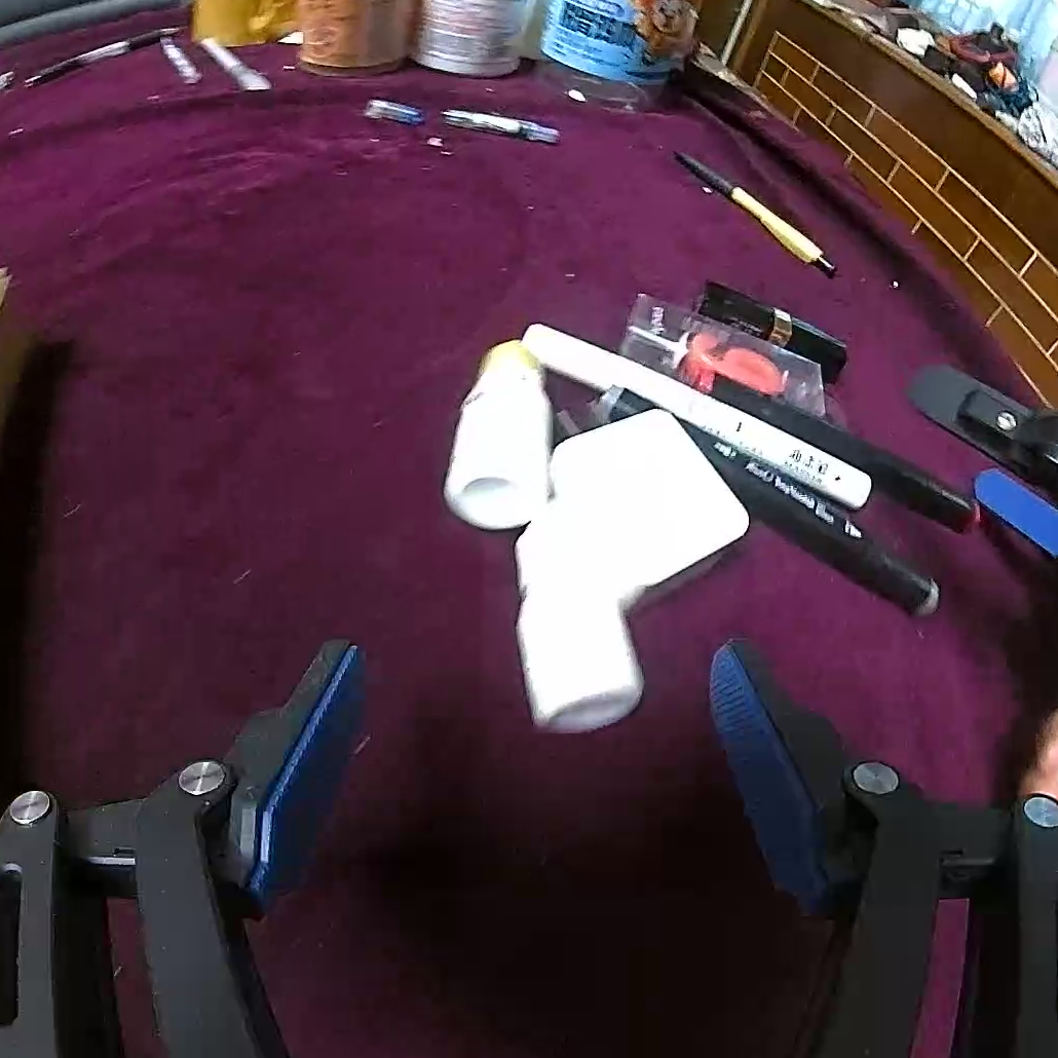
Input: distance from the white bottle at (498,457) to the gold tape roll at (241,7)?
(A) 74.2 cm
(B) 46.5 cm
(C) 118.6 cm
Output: B
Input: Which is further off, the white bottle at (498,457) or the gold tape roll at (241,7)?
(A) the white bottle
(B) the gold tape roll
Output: B
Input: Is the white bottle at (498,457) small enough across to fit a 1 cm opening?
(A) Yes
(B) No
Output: B
